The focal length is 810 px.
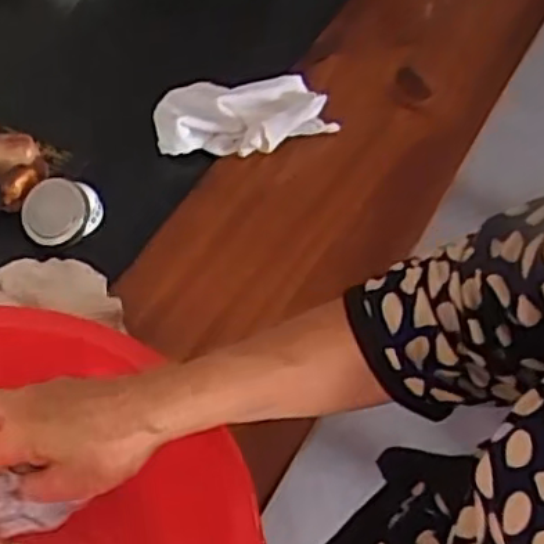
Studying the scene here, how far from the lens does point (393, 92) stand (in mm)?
805

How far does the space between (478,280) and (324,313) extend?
0.08 meters

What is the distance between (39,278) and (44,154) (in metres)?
0.16

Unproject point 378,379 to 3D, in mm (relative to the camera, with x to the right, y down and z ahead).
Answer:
(53, 56, 432)

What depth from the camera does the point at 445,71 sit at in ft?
2.77

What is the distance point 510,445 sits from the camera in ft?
1.08

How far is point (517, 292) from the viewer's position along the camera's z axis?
391mm

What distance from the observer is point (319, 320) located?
0.44 metres

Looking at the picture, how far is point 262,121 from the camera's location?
72.3 cm

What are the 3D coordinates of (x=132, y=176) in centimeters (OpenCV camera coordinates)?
(-12.2, -8.3, 70.1)

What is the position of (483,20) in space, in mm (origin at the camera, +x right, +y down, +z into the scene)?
(219, -266, 925)

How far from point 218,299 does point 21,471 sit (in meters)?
0.25

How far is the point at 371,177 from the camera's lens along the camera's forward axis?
736 mm

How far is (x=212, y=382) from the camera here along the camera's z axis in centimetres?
41.3

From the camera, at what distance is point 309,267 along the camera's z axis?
67.0 centimetres
